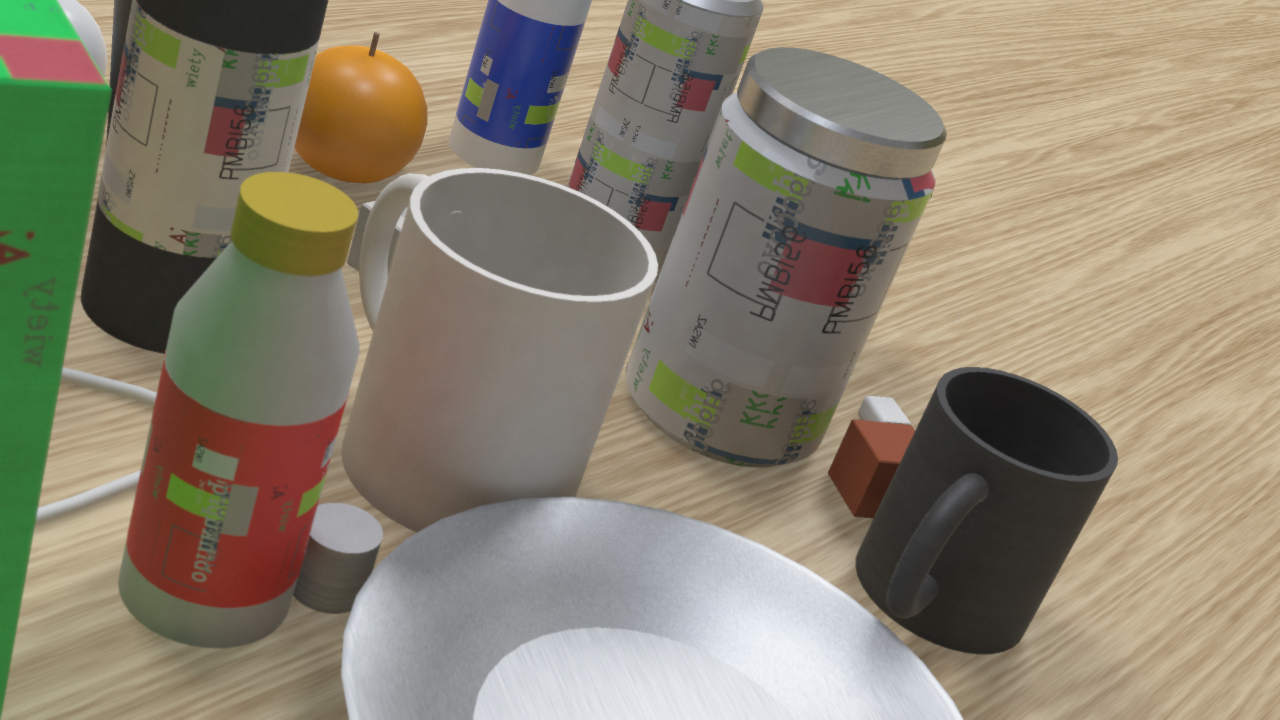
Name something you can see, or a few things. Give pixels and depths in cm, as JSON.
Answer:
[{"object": "jar", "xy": [783, 256], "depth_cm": 59.9}, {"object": "mug", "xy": [988, 509], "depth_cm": 56.5}]

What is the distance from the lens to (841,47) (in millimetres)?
1125

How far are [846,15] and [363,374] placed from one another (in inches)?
28.05

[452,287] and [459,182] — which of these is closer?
[452,287]

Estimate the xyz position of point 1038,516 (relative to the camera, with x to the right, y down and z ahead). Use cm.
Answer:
(13.0, 5.1, 56.4)

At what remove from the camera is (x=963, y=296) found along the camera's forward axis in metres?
0.848

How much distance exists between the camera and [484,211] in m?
0.577

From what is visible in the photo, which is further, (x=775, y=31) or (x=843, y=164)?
(x=775, y=31)

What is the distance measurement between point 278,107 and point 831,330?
20.7 centimetres

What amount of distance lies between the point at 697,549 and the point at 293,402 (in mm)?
168

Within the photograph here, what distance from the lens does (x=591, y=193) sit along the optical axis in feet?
2.363

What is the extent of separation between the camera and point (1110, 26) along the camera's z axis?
1.396 meters

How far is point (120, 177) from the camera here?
1.864ft

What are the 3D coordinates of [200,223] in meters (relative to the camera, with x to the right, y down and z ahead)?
(-0.145, -0.045, 0.569)

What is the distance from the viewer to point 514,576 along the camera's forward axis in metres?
0.530

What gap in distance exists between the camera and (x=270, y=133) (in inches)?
22.18

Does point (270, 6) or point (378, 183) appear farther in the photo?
point (378, 183)

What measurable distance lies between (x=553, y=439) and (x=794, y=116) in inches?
5.47
